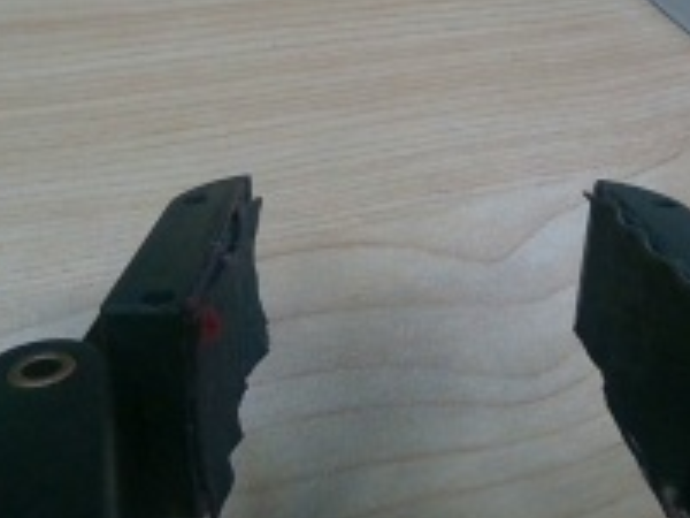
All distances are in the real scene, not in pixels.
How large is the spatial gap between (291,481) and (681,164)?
116mm

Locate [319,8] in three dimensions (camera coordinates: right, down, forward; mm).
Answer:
(-7, -65, 190)

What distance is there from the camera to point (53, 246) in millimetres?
146

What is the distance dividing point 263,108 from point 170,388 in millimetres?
108

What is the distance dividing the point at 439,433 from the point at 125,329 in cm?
7.7

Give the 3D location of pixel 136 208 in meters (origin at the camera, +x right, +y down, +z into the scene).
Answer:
(-0.042, -0.010, 0.153)

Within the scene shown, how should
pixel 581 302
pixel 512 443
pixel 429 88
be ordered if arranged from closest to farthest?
pixel 581 302, pixel 512 443, pixel 429 88

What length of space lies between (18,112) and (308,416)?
0.305 feet

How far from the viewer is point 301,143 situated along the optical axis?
166 millimetres

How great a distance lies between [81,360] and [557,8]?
172 mm

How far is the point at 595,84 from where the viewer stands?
7.30 inches

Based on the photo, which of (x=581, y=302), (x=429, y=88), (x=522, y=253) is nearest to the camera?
(x=581, y=302)

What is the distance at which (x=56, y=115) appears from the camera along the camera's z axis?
0.163m

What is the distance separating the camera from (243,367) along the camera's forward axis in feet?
0.289

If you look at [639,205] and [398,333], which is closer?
[639,205]

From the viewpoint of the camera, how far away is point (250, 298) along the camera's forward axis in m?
0.091

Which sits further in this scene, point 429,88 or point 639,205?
point 429,88

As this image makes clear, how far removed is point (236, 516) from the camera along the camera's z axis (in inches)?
4.87

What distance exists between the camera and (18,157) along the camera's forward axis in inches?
6.16

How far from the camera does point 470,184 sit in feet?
0.540

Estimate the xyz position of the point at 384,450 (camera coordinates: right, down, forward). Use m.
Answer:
(0.007, 0.033, 0.132)

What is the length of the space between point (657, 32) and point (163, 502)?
0.181 metres

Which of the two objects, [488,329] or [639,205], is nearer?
[639,205]
